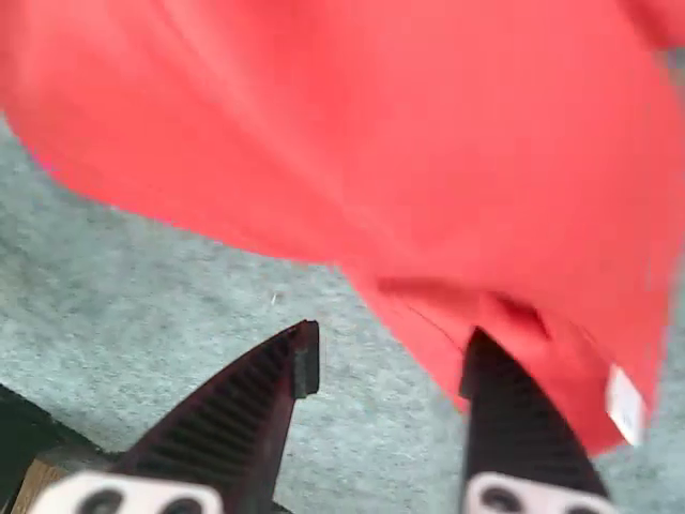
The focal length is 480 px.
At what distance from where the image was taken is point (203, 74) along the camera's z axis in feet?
0.43

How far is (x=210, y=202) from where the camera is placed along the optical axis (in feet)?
0.51

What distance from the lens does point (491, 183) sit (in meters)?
0.14

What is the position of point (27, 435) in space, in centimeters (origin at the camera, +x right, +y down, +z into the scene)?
(-16.3, 8.9, 24.1)

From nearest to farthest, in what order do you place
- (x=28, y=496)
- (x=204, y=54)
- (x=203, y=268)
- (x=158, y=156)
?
1. (x=204, y=54)
2. (x=158, y=156)
3. (x=203, y=268)
4. (x=28, y=496)

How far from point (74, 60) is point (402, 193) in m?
0.10

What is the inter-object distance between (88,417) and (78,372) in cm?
3.5

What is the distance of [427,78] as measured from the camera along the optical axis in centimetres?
13.0

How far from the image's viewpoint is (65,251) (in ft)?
0.58

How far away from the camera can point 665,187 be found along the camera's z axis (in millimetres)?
140

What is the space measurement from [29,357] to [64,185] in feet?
0.33

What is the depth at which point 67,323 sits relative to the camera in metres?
0.20

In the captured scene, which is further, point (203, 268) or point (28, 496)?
point (28, 496)

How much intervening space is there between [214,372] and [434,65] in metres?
0.15

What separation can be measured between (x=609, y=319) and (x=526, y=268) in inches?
1.44

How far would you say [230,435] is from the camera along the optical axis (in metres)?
0.09

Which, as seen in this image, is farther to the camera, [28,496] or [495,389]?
[28,496]

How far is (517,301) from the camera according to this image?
6.32 inches

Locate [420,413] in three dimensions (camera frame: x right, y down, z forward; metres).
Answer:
(0.030, 0.069, 0.213)

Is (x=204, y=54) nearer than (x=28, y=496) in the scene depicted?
Yes

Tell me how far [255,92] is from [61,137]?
0.07 meters

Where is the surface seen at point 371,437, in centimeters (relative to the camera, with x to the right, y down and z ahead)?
(0.9, 8.4, 22.7)

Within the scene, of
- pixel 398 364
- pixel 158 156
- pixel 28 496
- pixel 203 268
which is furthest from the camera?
pixel 28 496
